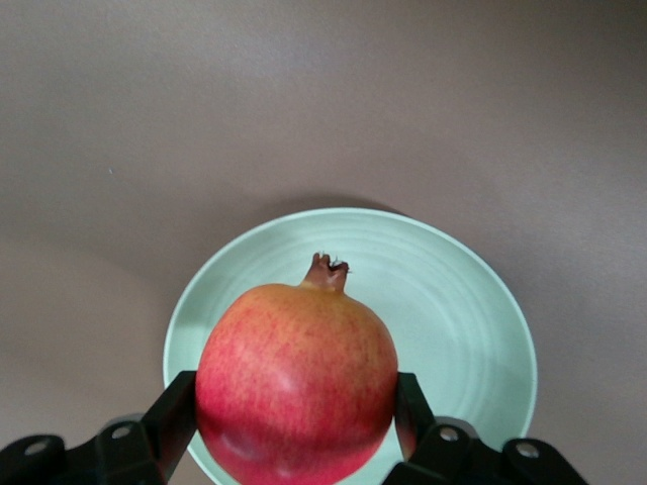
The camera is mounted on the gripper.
whether pixel column 131, row 95 is farther from the viewer than the red fruit at pixel column 296, row 382
(yes/no) Yes
Which has the larger depth value, pixel column 586, row 127 or pixel column 27, row 271? Pixel column 27, row 271
I want to know how far the green plate at pixel column 465, row 323 is from the camera. (in inches) 9.4 inches
how far away is pixel column 99, row 350 from the camera in this shot
(in inches) 10.7 inches
From the viewpoint of this shot, is pixel column 51, row 118 under 22 inches away? (yes/no) Yes
